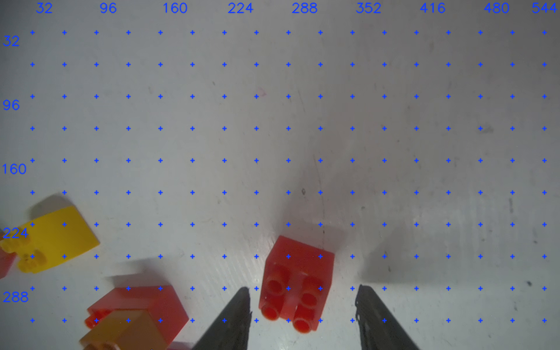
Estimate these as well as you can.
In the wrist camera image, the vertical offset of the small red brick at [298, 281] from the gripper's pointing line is 11mm up.
